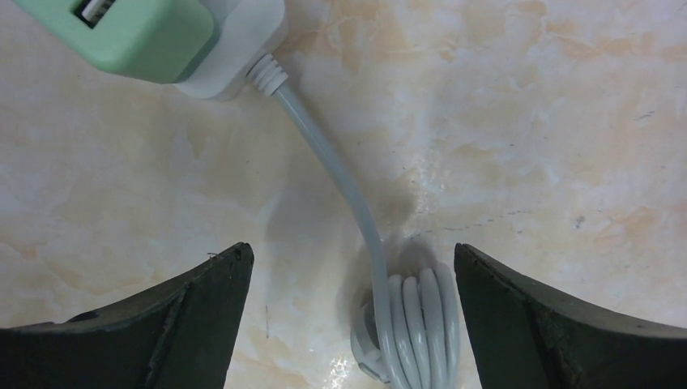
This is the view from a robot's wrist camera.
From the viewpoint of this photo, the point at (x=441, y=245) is 186mm away.
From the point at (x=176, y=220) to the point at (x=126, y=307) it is 98mm.
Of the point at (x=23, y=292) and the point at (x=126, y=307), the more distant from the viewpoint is the point at (x=23, y=292).
